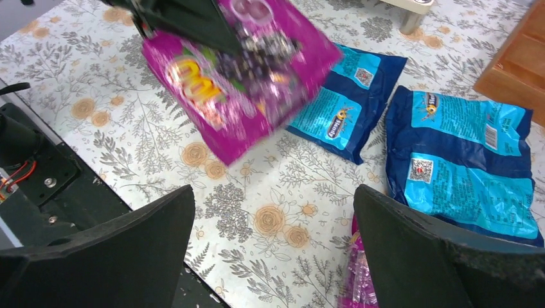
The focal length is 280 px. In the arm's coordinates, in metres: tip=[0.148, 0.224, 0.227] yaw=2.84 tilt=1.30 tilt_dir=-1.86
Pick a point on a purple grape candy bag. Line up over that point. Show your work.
Purple grape candy bag: pixel (241, 94)
Going straight down, the gripper lands at: (285, 243)
Gap right in the image: about -0.033 m
Gap up in the image: about 0.108 m
Image right, in the arm's axes = (cos(yaw), sin(yaw)) = (cos(2.84), sin(2.84)) = (-0.955, 0.297)
Image up, in the arm's axes = (-sin(yaw), cos(yaw)) = (-0.297, -0.955)
Move = gap right * image right + gap up * image up = -0.033 * (-0.955, 0.297) + 0.108 * (-0.297, -0.955) = (-0.001, -0.113) m
Target = tip + move = (0.148, 0.224) + (-0.001, -0.113) = (0.147, 0.111) m
Length of the move = sqrt((-0.001)^2 + (-0.113)^2) = 0.113 m
Lined up before moving (within 0.02 m)? 0.113 >= 0.02, so no
